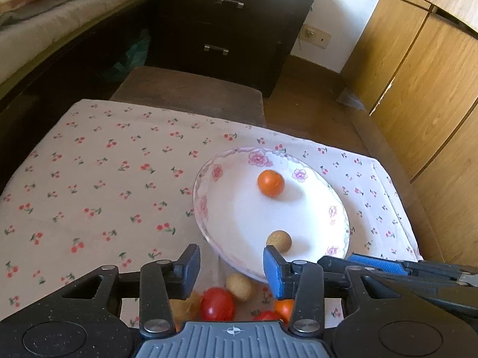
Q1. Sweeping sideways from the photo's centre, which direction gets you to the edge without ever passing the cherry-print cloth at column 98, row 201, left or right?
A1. right

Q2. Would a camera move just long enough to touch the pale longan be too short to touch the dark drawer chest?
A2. yes

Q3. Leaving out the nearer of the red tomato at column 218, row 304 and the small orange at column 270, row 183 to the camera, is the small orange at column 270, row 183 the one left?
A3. yes

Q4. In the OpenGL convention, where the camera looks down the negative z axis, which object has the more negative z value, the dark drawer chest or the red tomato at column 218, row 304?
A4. the dark drawer chest

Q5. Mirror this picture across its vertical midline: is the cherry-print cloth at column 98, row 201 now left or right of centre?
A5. right

